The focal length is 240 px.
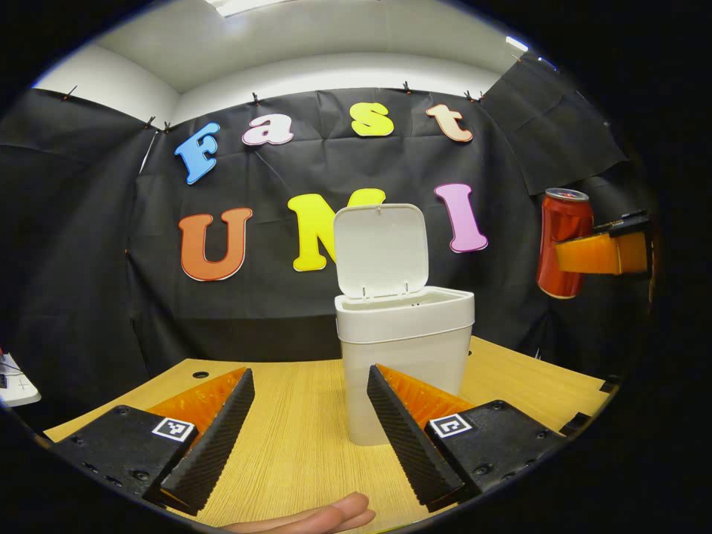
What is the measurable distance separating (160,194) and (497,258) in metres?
1.302

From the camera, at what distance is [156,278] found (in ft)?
1.956

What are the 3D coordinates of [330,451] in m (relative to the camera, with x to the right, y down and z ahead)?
(-0.020, 0.316, 0.256)

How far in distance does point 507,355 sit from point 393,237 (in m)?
0.506

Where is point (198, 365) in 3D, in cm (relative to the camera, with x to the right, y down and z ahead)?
(-48.6, 36.1, 57.3)

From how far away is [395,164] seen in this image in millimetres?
819

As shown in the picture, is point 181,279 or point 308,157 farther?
point 308,157

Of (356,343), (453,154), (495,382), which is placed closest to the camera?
(356,343)

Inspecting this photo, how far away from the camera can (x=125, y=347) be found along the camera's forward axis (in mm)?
468

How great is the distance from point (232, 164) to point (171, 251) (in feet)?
1.398

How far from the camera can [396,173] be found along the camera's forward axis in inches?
31.88

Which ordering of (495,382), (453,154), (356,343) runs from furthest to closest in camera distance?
(453,154)
(495,382)
(356,343)

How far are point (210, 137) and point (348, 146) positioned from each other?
1.890ft

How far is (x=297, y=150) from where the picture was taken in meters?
0.764

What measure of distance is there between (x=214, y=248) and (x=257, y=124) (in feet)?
2.017

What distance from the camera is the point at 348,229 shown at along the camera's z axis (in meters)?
0.422

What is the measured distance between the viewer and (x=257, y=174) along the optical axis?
731 mm

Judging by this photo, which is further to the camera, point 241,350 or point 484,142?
point 484,142

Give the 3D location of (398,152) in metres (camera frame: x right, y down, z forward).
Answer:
(0.186, -0.505, 0.828)

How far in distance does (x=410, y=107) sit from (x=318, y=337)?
117.5cm

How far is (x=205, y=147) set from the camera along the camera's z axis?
2.296 feet

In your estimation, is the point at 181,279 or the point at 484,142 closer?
the point at 181,279

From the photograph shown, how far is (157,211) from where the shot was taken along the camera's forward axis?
24.33 inches
